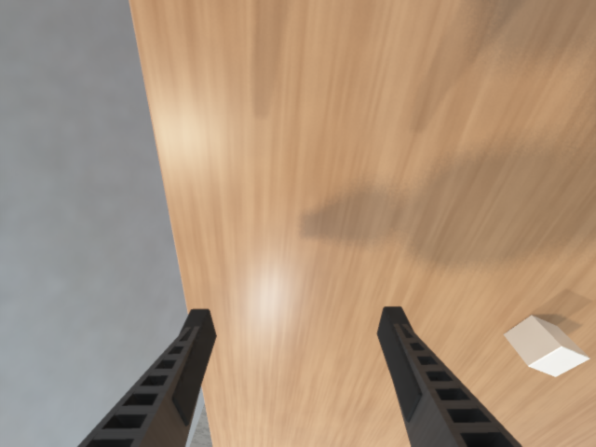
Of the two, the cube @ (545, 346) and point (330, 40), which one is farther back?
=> The cube @ (545, 346)
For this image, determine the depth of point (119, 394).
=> 48.0 centimeters
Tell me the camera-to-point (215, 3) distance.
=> 10.2 centimeters
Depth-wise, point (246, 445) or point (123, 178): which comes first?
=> Point (246, 445)
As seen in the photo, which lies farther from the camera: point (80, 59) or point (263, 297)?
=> Point (80, 59)
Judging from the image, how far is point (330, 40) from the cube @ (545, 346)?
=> 23.7 centimeters
